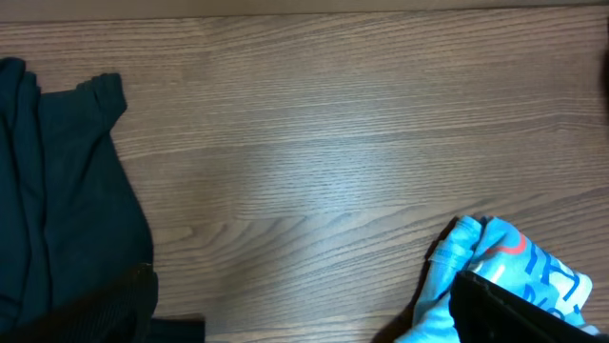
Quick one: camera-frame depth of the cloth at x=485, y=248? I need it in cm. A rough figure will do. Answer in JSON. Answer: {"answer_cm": 35}
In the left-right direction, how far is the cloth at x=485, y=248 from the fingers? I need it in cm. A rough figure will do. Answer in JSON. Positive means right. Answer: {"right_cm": 21}
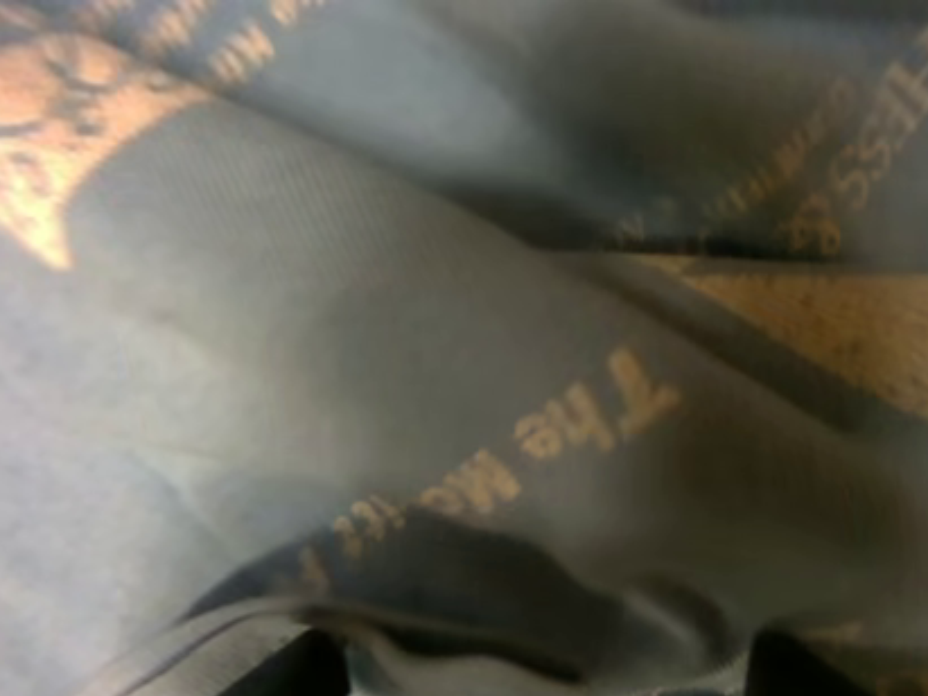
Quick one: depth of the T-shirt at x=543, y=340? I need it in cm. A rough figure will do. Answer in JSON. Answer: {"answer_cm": 8}
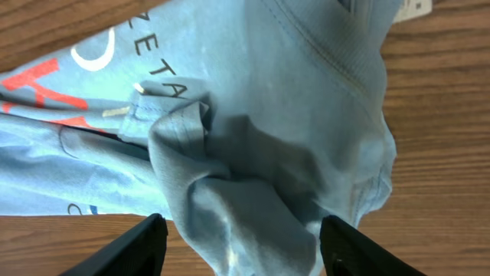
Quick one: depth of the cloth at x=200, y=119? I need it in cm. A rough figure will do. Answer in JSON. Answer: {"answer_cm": 14}
